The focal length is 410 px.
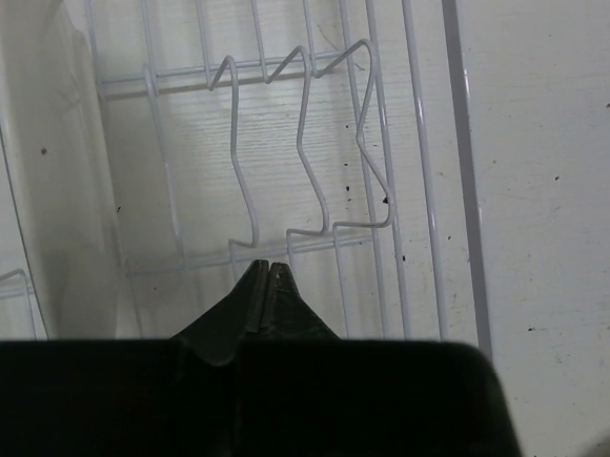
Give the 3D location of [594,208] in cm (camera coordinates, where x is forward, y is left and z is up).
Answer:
(28.9, -19.8, 1.4)

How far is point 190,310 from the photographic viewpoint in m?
0.260

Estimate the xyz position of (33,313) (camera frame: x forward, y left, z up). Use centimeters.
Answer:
(24.7, 16.9, -5.3)

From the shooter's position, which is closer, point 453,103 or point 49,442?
point 49,442

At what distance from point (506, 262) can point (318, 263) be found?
0.129 m

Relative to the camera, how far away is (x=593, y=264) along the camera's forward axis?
29.2 cm

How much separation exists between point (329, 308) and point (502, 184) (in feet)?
0.464

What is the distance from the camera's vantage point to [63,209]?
0.094m

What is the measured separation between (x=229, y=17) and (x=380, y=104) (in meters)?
0.108

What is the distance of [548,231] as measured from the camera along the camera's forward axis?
0.286 meters

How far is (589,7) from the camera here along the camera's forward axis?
278 millimetres

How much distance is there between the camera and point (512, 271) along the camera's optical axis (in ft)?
0.937

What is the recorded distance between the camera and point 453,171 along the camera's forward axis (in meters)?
0.275

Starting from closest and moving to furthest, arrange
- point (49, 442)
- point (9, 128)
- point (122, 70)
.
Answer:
point (49, 442), point (9, 128), point (122, 70)

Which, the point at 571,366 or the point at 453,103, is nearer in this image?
the point at 453,103

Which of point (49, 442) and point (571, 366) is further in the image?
point (571, 366)

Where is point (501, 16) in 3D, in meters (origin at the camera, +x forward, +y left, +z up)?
(0.271, -0.127, 0.138)

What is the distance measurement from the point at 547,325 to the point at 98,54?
343 mm

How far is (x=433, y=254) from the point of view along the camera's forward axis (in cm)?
27.8

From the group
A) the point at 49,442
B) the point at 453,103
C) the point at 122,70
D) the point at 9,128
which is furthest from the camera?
the point at 453,103

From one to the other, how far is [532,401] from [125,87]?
0.343 metres

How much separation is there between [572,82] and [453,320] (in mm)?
178

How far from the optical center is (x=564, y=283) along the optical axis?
29.1 cm
